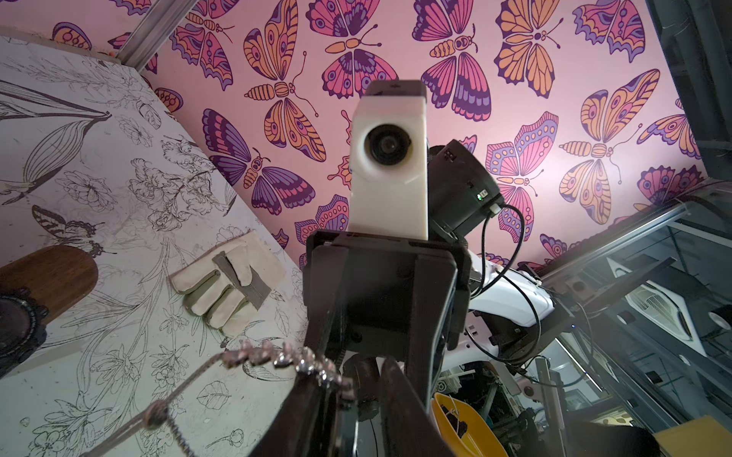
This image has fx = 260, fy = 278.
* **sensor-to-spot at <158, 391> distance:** 11.8 inches
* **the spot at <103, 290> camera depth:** 12.1 inches
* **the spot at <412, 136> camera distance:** 4.8 inches
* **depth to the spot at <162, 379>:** 12.2 inches
